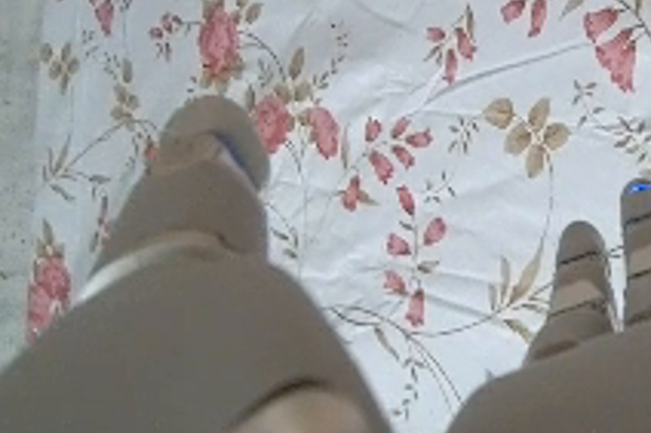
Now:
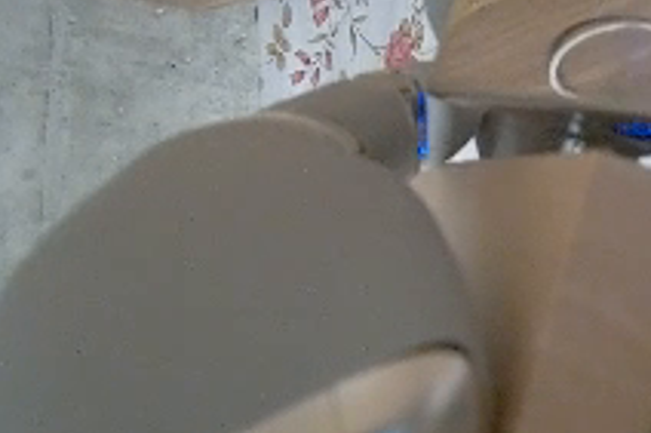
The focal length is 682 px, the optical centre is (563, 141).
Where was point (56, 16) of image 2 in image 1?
out of view
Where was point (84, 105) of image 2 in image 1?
out of view
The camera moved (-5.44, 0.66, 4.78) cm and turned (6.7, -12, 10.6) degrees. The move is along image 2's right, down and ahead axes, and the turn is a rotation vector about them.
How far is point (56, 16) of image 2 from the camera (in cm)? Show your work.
Match in image 1: out of view, so can't triangulate
Depth ≈ 75.0 cm
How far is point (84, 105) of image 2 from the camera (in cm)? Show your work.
Match in image 1: out of view, so can't triangulate
Depth ≈ 76.7 cm
